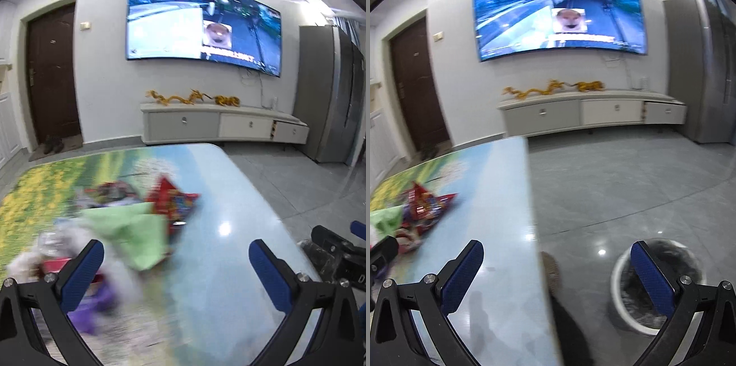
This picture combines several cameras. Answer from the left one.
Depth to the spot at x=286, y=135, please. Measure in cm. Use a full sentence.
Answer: From the lens, the spot at x=286, y=135 is about 152.4 centimetres away.
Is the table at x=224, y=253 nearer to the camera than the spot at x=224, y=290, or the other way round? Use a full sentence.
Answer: In this photo, of the spot at x=224, y=290 and the table at x=224, y=253, the one closer to the camera is the spot at x=224, y=290.
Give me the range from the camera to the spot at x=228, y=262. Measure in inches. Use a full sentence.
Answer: The spot at x=228, y=262 lies at roughly 7.4 inches from the camera.
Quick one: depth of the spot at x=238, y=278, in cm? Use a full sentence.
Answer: Looking through the camera, the spot at x=238, y=278 is about 16.9 centimetres away.
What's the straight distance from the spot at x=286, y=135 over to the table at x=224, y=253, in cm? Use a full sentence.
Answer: A string stretched from the spot at x=286, y=135 to the table at x=224, y=253 would measure 178.0 centimetres.
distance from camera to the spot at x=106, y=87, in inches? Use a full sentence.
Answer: The z-distance from the camera to the spot at x=106, y=87 is 48.4 inches.
